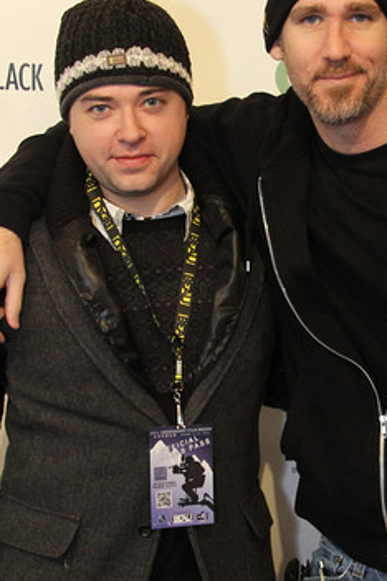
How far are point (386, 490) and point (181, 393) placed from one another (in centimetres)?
33

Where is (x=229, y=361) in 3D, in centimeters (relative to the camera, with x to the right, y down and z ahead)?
(5, 11, 136)

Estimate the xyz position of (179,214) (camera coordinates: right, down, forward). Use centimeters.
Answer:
(-2, -12, 142)

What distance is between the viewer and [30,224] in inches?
55.1

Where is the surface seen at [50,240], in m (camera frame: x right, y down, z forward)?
(-0.21, -0.07, 1.38)

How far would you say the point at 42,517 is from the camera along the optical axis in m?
1.34

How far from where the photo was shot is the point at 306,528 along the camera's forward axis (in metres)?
1.81

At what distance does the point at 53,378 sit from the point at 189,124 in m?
0.49

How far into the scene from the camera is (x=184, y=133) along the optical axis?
1.42m

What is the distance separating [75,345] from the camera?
133cm

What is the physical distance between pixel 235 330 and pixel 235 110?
0.41 m

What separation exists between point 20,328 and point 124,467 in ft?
0.83

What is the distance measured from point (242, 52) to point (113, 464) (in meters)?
0.87

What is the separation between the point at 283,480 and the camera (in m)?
1.82

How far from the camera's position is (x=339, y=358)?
53.1 inches

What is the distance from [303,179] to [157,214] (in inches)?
9.0

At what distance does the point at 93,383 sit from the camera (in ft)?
4.35

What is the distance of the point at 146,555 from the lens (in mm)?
1316
